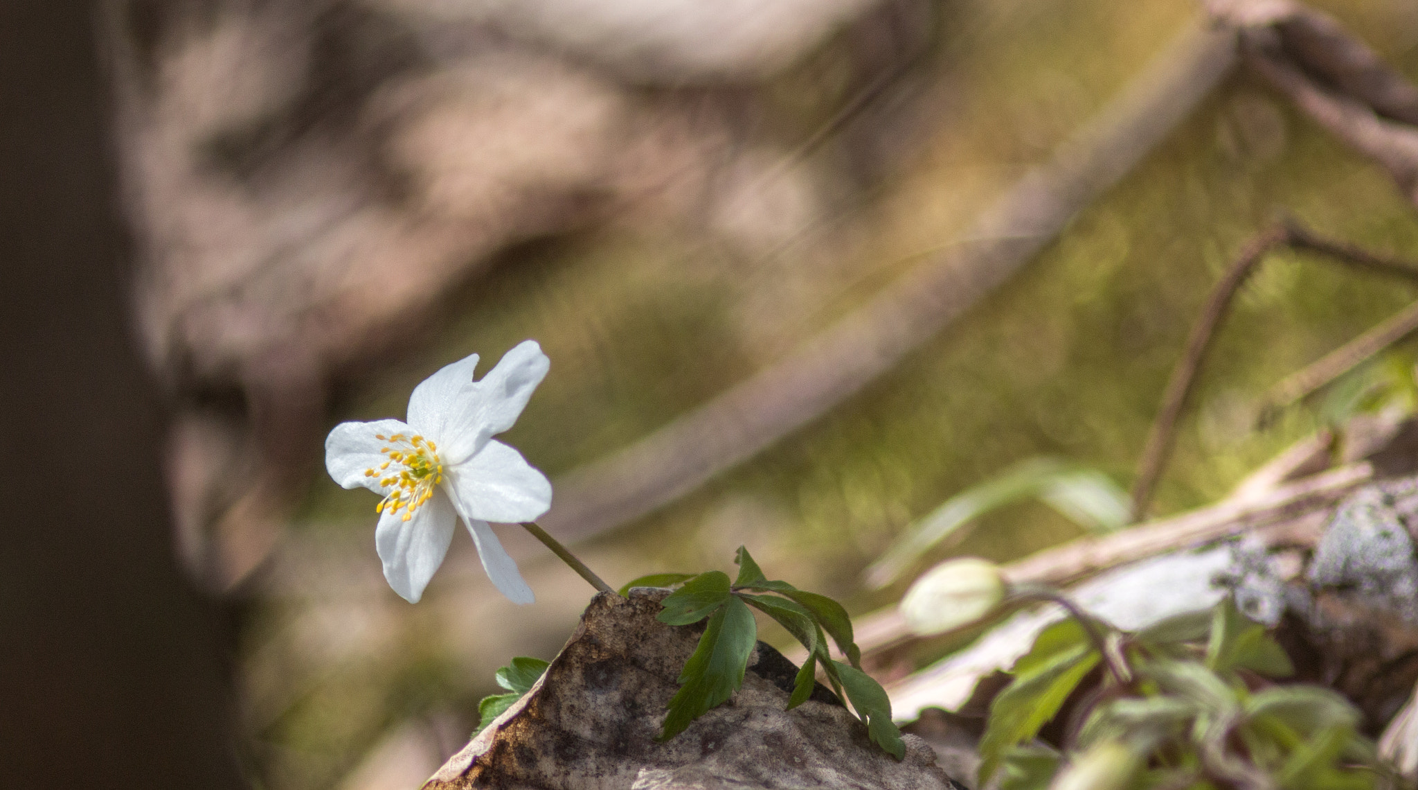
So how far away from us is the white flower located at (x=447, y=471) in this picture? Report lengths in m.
The camera is 0.135m from the white flower located at (x=447, y=471).

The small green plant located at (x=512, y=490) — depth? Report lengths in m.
I'd estimate 0.125m.

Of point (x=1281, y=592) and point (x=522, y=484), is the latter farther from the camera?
no

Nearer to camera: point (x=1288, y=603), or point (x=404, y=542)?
Point (x=404, y=542), I think.

